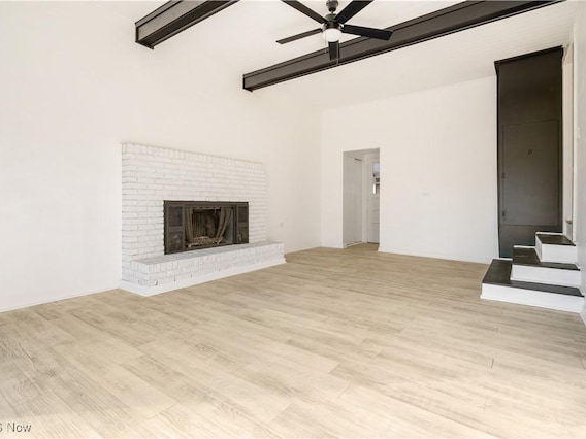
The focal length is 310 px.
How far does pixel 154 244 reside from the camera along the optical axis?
13.5 ft

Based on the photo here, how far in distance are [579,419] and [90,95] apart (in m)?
4.79

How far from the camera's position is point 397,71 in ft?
16.7

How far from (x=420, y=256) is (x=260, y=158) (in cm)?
363

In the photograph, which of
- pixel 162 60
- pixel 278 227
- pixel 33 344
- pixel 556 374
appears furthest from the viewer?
pixel 278 227

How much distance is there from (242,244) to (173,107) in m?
2.30

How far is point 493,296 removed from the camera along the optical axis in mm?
3174

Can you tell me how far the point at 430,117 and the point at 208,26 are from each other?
13.8ft

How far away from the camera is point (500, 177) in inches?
180

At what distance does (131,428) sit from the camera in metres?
1.41

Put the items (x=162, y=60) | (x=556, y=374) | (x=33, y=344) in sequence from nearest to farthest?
1. (x=556, y=374)
2. (x=33, y=344)
3. (x=162, y=60)

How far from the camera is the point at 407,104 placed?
615cm

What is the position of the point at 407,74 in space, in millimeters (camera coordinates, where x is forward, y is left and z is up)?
(5209, -1936, 2454)

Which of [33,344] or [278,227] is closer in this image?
[33,344]

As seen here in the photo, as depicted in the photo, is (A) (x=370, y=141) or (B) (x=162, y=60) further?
(A) (x=370, y=141)

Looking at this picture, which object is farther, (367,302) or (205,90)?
(205,90)

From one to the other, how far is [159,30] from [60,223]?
2.40 m

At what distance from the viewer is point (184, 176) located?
445cm

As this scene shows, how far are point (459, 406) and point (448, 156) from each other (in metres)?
5.15

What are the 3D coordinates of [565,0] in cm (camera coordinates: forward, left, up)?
(303, -274, 220)

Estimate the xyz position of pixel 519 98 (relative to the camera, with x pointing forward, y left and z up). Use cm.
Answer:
(443, -331, 177)

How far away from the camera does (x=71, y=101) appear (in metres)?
3.43

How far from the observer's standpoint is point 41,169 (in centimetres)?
322
